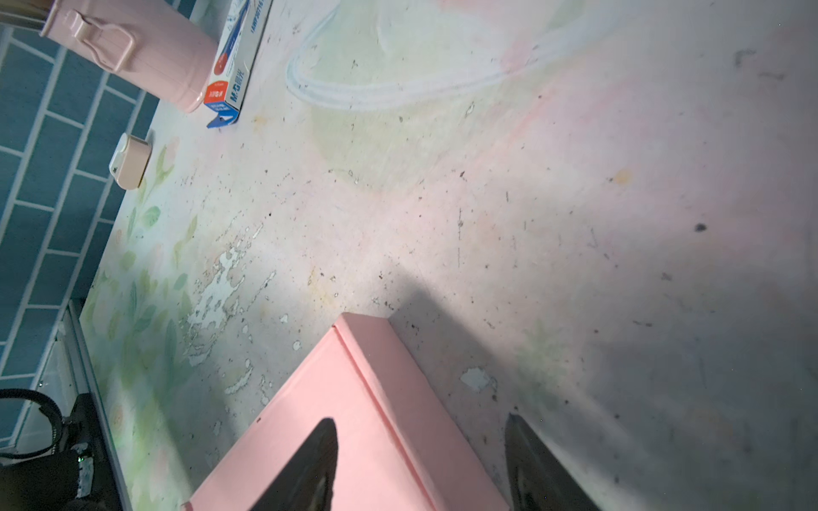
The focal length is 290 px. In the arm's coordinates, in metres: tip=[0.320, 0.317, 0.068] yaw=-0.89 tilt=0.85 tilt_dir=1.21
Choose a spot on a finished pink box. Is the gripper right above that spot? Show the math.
Finished pink box: at (410, 465)
Where the gripper would land: (468, 402)
Error right in the picture ≈ -0.008 m
Error up in the picture ≈ -0.014 m
Picture right, in the arm's axes = (cos(yaw), sin(yaw)) = (cos(-0.89), sin(-0.89)) = (0.629, -0.777)
Picture up, in the arm's axes = (-sin(yaw), cos(yaw)) = (0.777, 0.629)
Move = error right * picture right + error up * picture up = -0.008 * (0.629, -0.777) + (-0.014) * (0.777, 0.629) = (-0.016, -0.003) m
Goal = tip + move = (0.320, 0.317) + (-0.016, -0.003) = (0.304, 0.314) m
Length of the move = sqrt((-0.016)^2 + (-0.003)^2) = 0.016 m
Lined up (within 0.02 m)? 0.016 < 0.02, so yes
